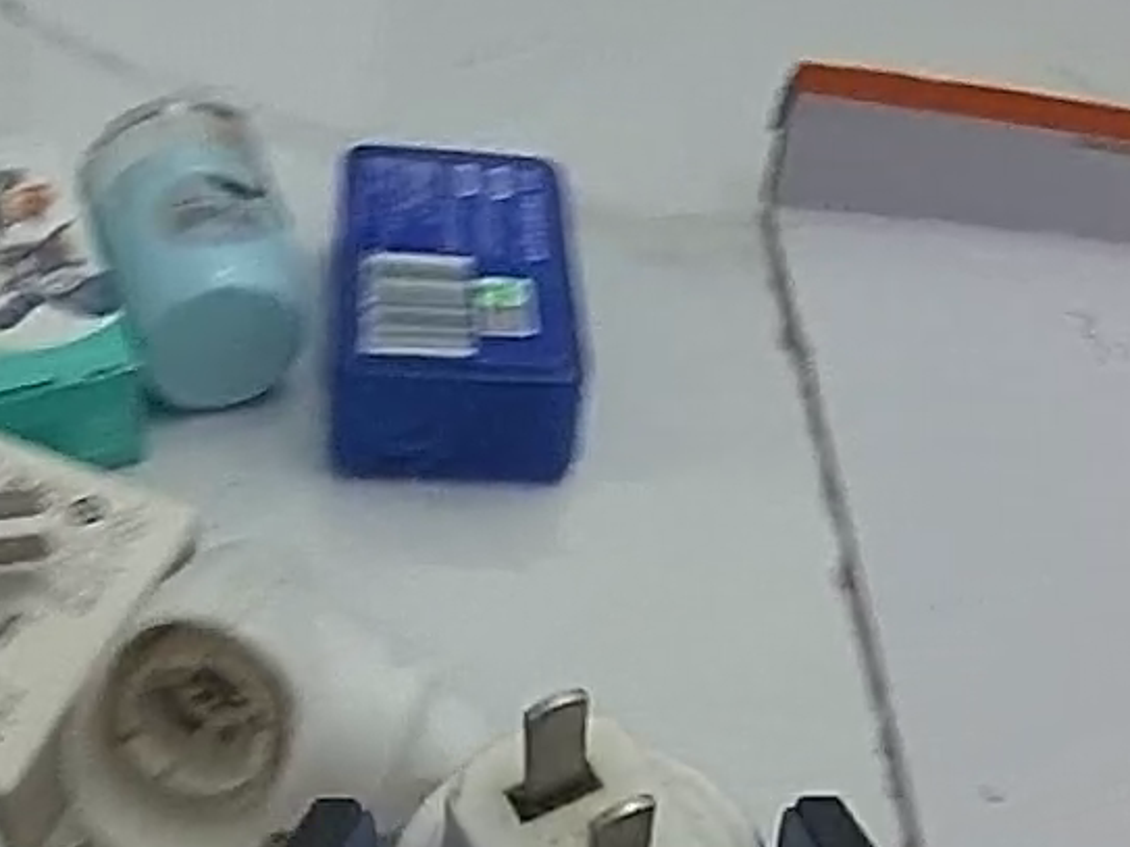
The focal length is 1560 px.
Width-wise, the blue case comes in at 0.057 m.
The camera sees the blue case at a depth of 0.367 m.
